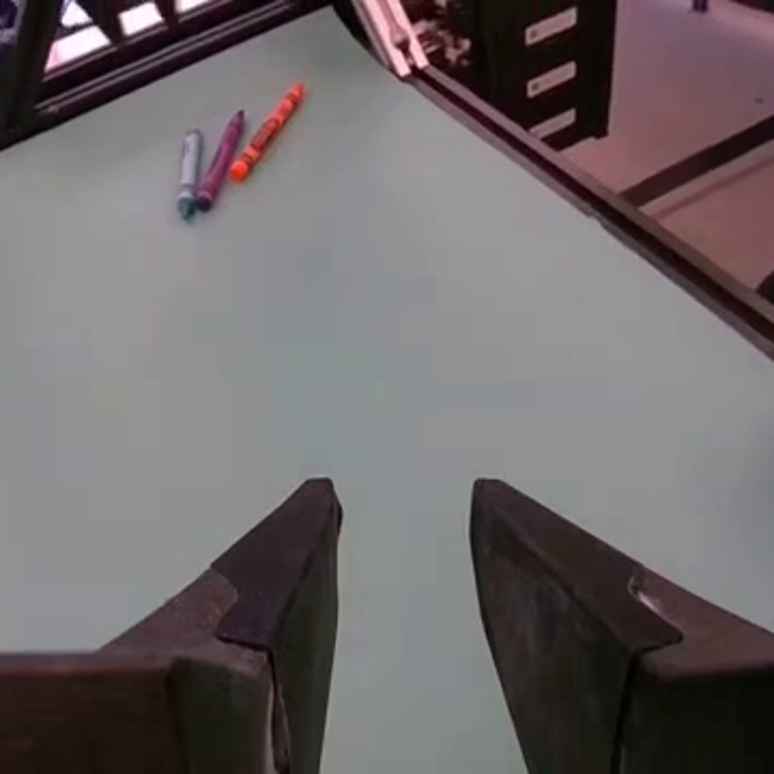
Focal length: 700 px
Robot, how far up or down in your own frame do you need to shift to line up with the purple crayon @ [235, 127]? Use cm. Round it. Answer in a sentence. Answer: Relative to where the jaws point in the wrist view, the purple crayon @ [235, 127] is 6 cm up.
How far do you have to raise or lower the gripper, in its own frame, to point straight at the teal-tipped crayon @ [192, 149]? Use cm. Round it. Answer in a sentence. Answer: For the arm to point straight at the teal-tipped crayon @ [192, 149], its up/down shift in the gripper's own frame is 5 cm up.
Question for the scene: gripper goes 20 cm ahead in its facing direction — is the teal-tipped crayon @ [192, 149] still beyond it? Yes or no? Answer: yes
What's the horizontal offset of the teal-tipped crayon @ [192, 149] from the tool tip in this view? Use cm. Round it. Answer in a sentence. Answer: The off-center distance of the teal-tipped crayon @ [192, 149] from the gripper centerline is 9 cm to the left.
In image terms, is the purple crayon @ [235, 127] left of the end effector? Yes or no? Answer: yes
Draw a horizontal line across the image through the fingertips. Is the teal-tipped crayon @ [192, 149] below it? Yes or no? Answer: No.
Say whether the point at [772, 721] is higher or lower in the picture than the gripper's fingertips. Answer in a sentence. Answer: The point at [772, 721] is lower in the picture.
